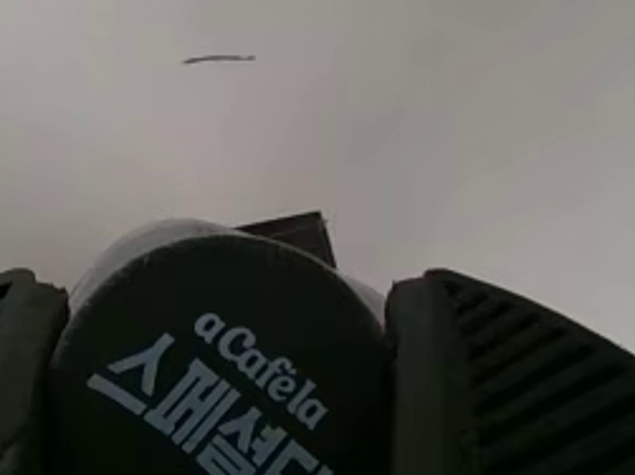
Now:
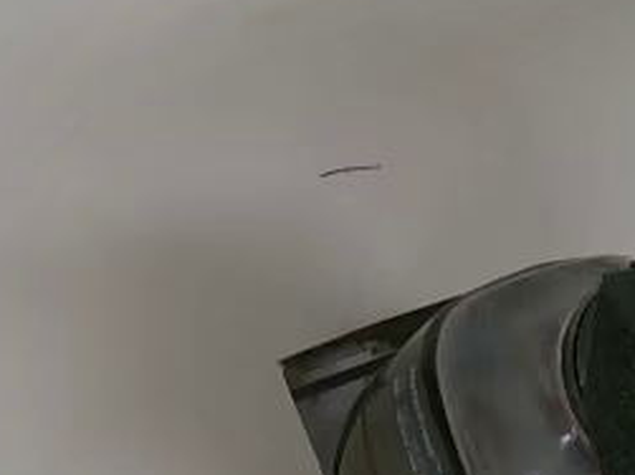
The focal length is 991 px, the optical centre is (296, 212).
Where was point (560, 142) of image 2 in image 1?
[467, 53]
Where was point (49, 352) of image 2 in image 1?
out of view
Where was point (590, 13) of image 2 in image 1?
out of view
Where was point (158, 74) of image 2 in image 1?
out of view
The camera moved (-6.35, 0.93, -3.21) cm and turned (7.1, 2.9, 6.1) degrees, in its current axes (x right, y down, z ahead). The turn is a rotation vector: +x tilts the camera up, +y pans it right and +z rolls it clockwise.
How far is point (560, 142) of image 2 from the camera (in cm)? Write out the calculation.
In image 1: (467, 53)
Lens distortion: small
Without the rotation = (467, 53) rotated by (-7.1, -2.9, -6.1) degrees = (403, 163)
Disparity in x = 403 - 560 = -157 px
Pixels from centre = 403 - 296 = 107 px
Depth = (focal length × move right - pixels from centre × move ahead) / disparity = (991 × (-6.35) - 107 × (-3.21)) / (-157) = (-6292.85 - (-343.47)) / (-157) = -5949.38 / (-157) = 37.9 cm
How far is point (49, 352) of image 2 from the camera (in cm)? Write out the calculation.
In image 1: out of view, so can't triangulate
Estimated depth ≈ 31.2 cm
